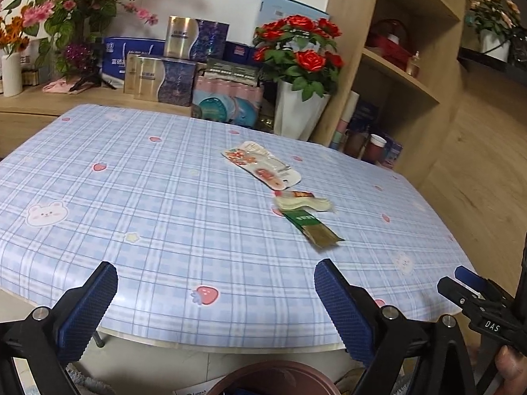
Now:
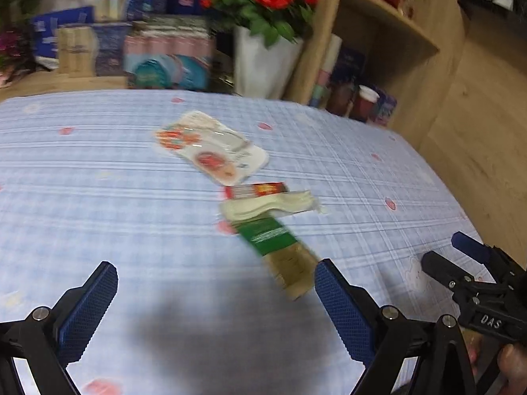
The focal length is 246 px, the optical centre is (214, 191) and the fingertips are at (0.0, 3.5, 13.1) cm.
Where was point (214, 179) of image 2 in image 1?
[268, 185]
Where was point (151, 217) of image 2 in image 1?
[231, 200]
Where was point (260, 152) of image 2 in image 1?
[296, 174]
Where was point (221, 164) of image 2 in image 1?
[272, 177]
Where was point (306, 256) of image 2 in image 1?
[327, 231]
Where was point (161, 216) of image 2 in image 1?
[236, 200]
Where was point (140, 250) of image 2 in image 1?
[226, 216]
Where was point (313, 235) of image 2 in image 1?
[330, 225]
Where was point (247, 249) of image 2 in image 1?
[292, 224]
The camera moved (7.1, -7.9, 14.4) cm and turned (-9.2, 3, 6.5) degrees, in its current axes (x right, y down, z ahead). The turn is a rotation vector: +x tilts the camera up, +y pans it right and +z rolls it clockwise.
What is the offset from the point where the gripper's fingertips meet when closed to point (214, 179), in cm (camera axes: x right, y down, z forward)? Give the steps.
Same point in image 1: (268, 185)
Lens distortion: small
With the camera's turn undone = (268, 185) rotated by (9.2, -3, -6.5) degrees = (252, 140)
Disparity in y = 140 − 179 = -39 px
Pixels from centre = 140 − 191 = -51 px
Depth = (focal length × move down − pixels from centre × move ahead) ÷ disparity = (246 × (-7.9) − (-51) × 14.4) ÷ (-39) = (-1943.4 − (-734.4)) ÷ (-39) = -1209 ÷ (-39) = 31.0 cm
Right of the camera = (x − centre x) × depth ÷ focal length = (214 − 214) × 31.0 ÷ 246 = 0.0 cm
Down from the camera = (y − centre y) × depth ÷ focal length = (179 − 191) × 31.0 ÷ 246 = -1.5 cm
From the fingertips = (right, down, depth) − fingertips = (0.0, -1.5, 31.0) − (0.0, 3.5, 13.1) = (0.0, -5.0, 17.9) cm
Is that point where the fingertips would close? no
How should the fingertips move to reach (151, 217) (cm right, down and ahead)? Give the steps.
Same point in image 1: (231, 200)
Lens distortion: small
With the camera's turn undone = (231, 200) rotated by (9.2, -3, -6.5) degrees = (217, 159)
Disparity in x = 217 − 151 = 66 px
Pixels from centre = 217 − 214 = 3 px
Depth = (focal length × move right − pixels from centre × move ahead) ÷ disparity = (246 × 7.1 − 3 × 14.4) ÷ 66 = (1746.6 − 43.2) ÷ 66 = 1703.4 ÷ 66 = 25.8 cm
Right of the camera = (x − centre x) × depth ÷ focal length = (151 − 214) × 25.8 ÷ 246 = -6.6 cm
Down from the camera = (y − centre y) × depth ÷ focal length = (217 − 191) × 25.8 ÷ 246 = 2.7 cm
From the fingertips = (right, down, depth) − fingertips = (-6.6, 2.7, 25.8) − (0.0, 3.5, 13.1) = (-6.6, -0.8, 12.7) cm
Is that point where the fingertips would close? no
